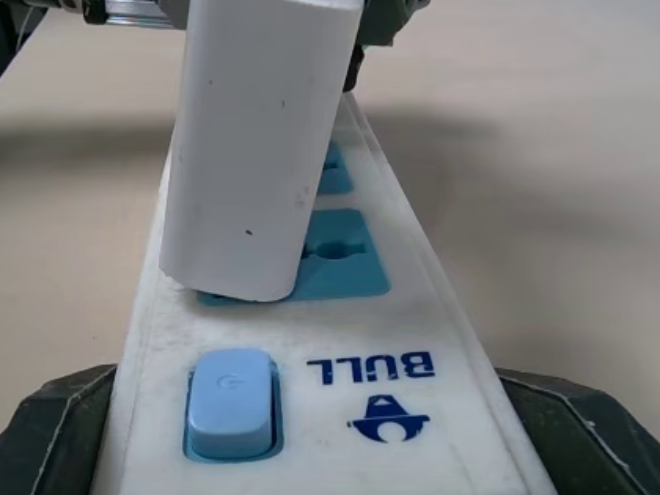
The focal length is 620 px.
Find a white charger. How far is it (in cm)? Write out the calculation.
Location: (252, 139)
Endpoints: (179, 109), (331, 134)
Apparent span = √((331 - 179)² + (134 - 109)²) = 154 px
Actual span ≈ 2.0 cm
Depth = focal length × actual span / apparent span = 620 × 2.0 / 154 = 8.1 cm
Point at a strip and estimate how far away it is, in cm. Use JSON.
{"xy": [307, 423], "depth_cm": 7.6}
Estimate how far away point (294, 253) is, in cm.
9.1
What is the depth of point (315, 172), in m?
0.08
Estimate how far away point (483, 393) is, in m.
0.08
